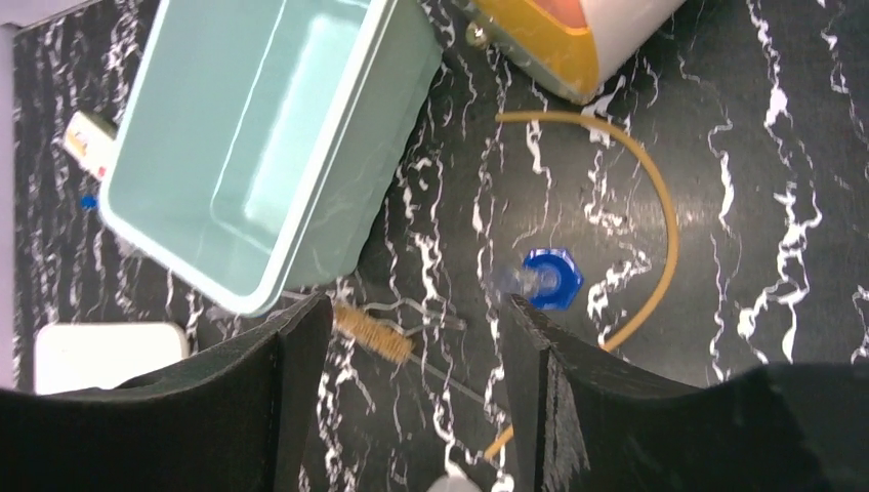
Would an arrow drawn from the gripper pointing away from the small blue cap at x=551, y=279 aim to the right or left?
Left

If you kept only the pixel columns with index above width / 2, would the part of the teal bin at x=236, y=133 still be visible?
No

Suppose the frame gets spun around a half turn. Would the small blue cap at x=551, y=279 then be to the right or left of the tan brush at x=371, y=333?
Left

Which side border of the image, left or right, has more space between it and the teal bin at x=236, y=133?
Right

